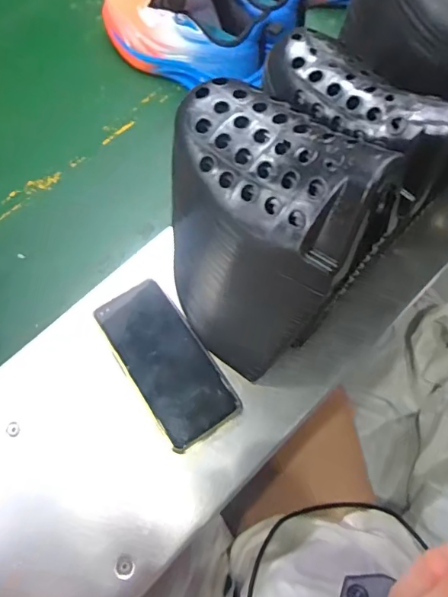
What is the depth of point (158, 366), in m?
0.448
